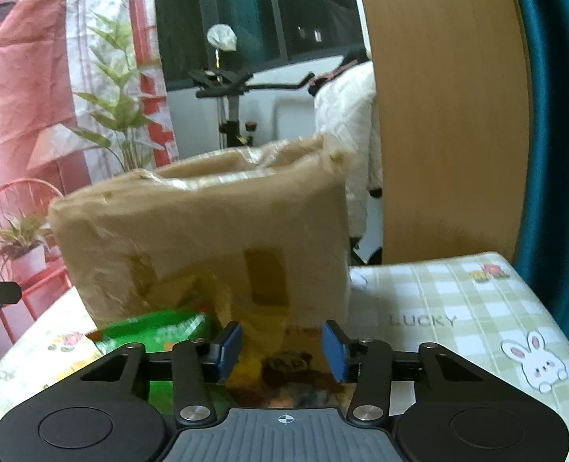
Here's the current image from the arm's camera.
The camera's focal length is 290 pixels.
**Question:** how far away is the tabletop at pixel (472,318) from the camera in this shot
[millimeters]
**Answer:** approximately 330 millimeters

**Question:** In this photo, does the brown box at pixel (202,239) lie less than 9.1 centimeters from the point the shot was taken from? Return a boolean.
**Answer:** false

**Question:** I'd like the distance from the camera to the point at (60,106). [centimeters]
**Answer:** approximately 78.0 centimeters

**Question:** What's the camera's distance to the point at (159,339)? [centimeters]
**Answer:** approximately 22.1 centimeters

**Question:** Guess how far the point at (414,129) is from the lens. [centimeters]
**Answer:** approximately 56.4 centimeters

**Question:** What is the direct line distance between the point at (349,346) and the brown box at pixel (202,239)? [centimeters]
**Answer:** approximately 15.5 centimeters

